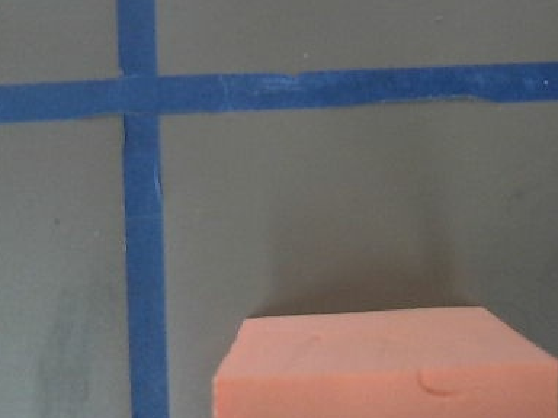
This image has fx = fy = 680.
Q: Give me the range from the camera to the spot at pixel x=294, y=10. I need it in millimetres.
A: Approx. 177 millimetres
Q: Please report the distance between the lens and the spot at pixel x=486, y=100. I need it in millimetres.
A: Approx. 174 millimetres
Q: Quick one: depth of the spot at pixel x=413, y=203? I need it in millimetres.
A: Approx. 175 millimetres
Q: In this picture, how far from the camera is the spot at pixel x=499, y=179? I need it in millimetres.
A: Approx. 174 millimetres
Q: What is the depth value of the spot at pixel x=451, y=279? I need it in millimetres.
A: Approx. 175 millimetres
Q: In this picture, how far from the camera is the spot at pixel x=411, y=169? I need it in millimetres.
A: Approx. 175 millimetres
Q: How far off is the spot at pixel x=366, y=222 from whoever took this picture? I need it in millimetres.
A: Approx. 176 millimetres
